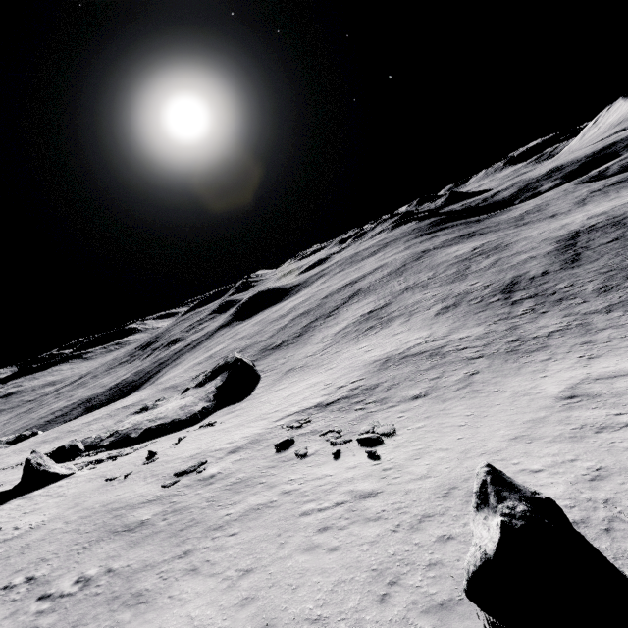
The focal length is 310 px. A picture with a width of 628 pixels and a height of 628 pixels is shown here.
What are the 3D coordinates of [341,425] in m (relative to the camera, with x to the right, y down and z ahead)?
(1.81, 7.22, 20.36)

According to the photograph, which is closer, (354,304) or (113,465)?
(113,465)

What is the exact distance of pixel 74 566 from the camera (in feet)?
42.6

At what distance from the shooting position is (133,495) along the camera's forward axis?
1844 cm

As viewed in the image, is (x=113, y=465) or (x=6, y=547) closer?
(x=6, y=547)

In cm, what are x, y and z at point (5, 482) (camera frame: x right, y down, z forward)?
(-3219, 1755, 3275)

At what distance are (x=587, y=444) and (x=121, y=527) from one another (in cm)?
2036

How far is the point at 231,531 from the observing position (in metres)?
12.2

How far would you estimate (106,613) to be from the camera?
393 inches

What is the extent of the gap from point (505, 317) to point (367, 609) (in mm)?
30350

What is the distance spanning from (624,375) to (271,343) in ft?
209

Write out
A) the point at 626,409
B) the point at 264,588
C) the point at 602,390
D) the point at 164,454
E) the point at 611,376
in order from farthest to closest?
the point at 164,454 > the point at 611,376 > the point at 602,390 > the point at 626,409 > the point at 264,588

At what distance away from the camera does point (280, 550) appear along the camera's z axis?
34.0ft

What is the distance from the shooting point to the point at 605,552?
7.36 metres

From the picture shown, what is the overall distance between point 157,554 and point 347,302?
65.1 metres

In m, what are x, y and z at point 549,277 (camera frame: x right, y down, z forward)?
(27.41, -4.29, 36.62)

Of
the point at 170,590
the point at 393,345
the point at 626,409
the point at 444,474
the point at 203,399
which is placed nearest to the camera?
the point at 170,590

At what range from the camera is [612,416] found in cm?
1302

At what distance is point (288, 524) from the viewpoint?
11547 millimetres

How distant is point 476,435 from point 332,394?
14086mm

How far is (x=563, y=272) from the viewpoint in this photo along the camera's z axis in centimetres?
3619

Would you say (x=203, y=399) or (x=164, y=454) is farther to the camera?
(x=203, y=399)

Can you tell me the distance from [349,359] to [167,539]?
2637 cm
